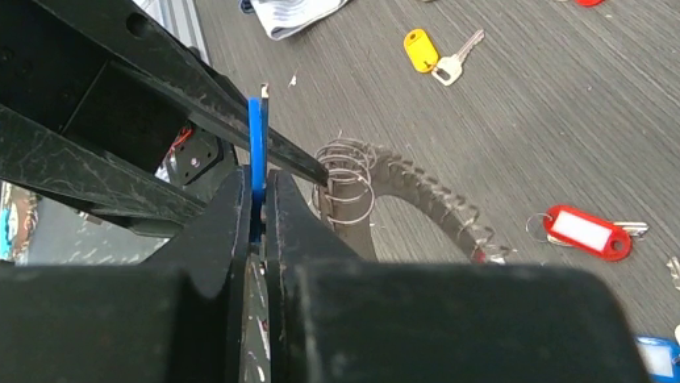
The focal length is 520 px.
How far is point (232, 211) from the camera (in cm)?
10.6
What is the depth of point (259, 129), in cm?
12.0
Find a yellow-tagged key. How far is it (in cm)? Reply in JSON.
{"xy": [420, 48], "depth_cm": 44.9}
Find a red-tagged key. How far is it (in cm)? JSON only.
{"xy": [597, 236], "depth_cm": 30.6}
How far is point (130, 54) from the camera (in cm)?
16.9
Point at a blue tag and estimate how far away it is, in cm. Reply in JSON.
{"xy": [659, 353], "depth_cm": 3.1}
